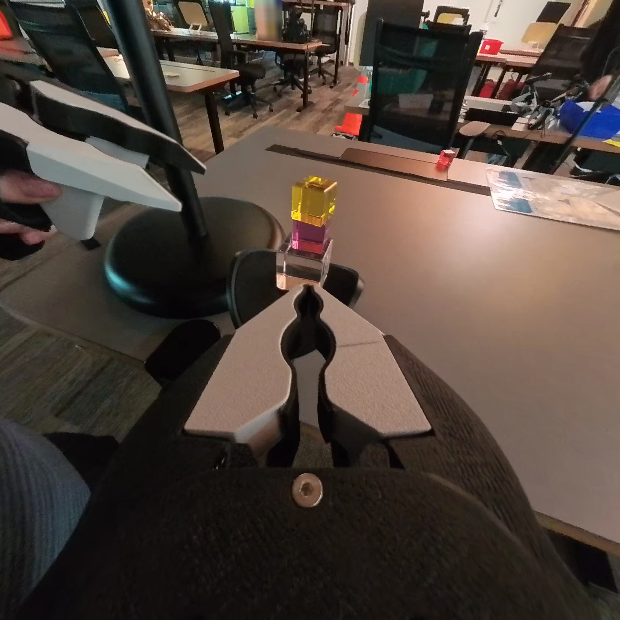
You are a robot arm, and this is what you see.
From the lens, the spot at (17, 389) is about 1065 millimetres away.
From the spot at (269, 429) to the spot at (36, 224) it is 188 millimetres.
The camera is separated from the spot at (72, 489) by 193 millimetres.
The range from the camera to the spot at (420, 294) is 350 millimetres.
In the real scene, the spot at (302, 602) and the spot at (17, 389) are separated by 1602 millimetres, point to point.
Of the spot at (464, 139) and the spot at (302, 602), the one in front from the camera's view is the spot at (302, 602).
